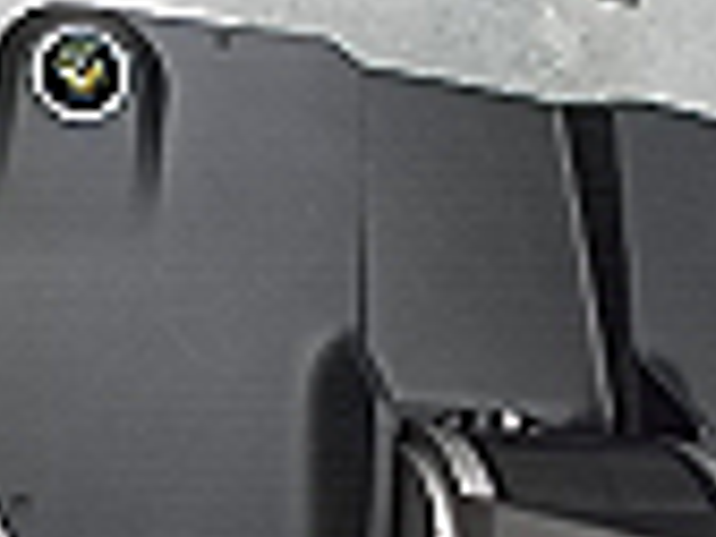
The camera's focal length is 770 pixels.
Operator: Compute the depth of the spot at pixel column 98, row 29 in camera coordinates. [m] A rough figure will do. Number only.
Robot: 0.43
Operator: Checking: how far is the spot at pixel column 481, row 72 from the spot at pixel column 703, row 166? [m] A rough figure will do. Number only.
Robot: 0.35
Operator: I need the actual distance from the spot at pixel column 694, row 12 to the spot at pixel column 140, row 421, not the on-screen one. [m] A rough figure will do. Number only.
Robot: 0.90
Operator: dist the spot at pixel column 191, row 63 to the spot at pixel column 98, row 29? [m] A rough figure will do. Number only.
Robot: 0.06
